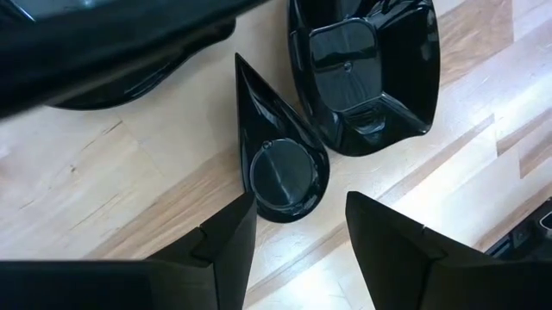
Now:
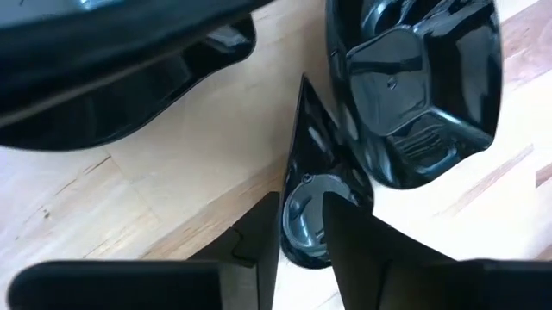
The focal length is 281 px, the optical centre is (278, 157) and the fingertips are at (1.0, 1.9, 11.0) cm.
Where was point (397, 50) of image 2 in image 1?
[352, 39]
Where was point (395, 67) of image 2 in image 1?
[353, 55]
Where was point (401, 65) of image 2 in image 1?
[359, 53]
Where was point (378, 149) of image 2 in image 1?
[334, 122]
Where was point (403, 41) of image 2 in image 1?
[358, 32]
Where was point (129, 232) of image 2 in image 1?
[139, 185]
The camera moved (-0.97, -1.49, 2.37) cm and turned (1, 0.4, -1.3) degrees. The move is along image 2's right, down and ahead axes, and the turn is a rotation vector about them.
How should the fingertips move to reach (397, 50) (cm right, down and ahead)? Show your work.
Match in image 1: (352, 39)
Lens distortion: small
Without the rotation = (352, 39) rotated by (-1, -0.4, 1.3) degrees = (352, 47)
Disparity in x = 352 - 397 = -45 px
Pixels from centre = 352 - 278 = 74 px
Depth = (focal length * move right - pixels from centre * move ahead) / disparity = (281 * (-0.97) - 74 * 2.37) / (-45) = (-272.57 - 175.38) / (-45) = -447.95 / (-45) = 10.0 cm
Right of the camera = (x - centre x) * depth / focal length = (397 - 278) * 10.0 / 281 = 4.2 cm
Down from the camera = (y - centre y) * depth / focal length = (50 - 157) * 10.0 / 281 = -3.8 cm
From the fingertips = (right, down, depth) - fingertips = (4.2, -3.8, 10.0) - (1.0, 1.9, 11.0) = (3.2, -5.7, -1.0) cm
Between the fingers? no
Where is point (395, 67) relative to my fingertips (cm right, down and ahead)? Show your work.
Match in image 1: (353, 55)
Lens distortion: small
Without the rotation = (353, 55) rotated by (-1, -0.4, 1.3) degrees = (353, 62)
Disparity in x = 353 - 395 = -42 px
Pixels from centre = 353 - 278 = 75 px
Depth = (focal length * move right - pixels from centre * move ahead) / disparity = (281 * (-0.97) - 75 * 2.37) / (-42) = (-272.57 - 177.75) / (-42) = -450.32 / (-42) = 10.7 cm
Right of the camera = (x - centre x) * depth / focal length = (395 - 278) * 10.7 / 281 = 4.5 cm
Down from the camera = (y - centre y) * depth / focal length = (67 - 157) * 10.7 / 281 = -3.4 cm
From the fingertips = (right, down, depth) - fingertips = (4.5, -3.4, 10.7) - (1.0, 1.9, 11.0) = (3.5, -5.3, -0.3) cm
Between the fingers? no
